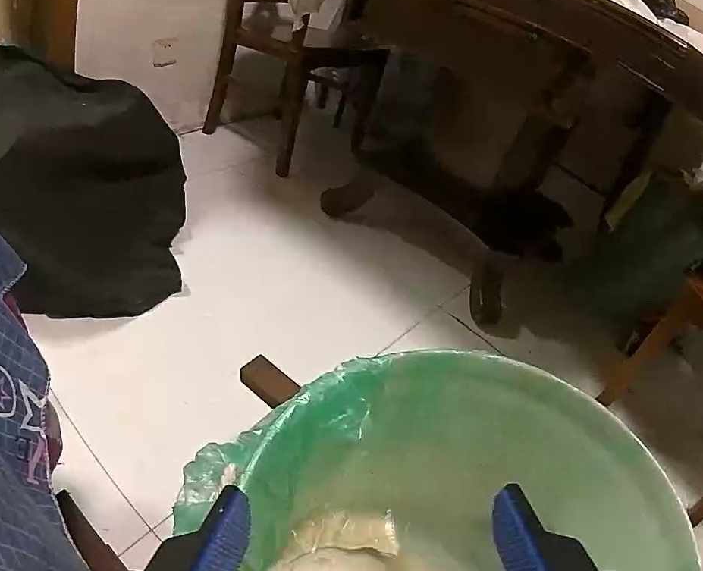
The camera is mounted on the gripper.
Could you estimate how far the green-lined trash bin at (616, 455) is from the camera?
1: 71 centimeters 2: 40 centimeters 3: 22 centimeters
3
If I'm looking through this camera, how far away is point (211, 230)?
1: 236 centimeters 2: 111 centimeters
2
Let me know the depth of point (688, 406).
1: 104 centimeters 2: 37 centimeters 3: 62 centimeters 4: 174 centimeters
1
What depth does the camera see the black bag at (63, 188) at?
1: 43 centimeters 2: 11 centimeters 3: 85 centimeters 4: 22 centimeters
3
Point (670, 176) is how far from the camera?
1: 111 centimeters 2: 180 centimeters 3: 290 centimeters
1
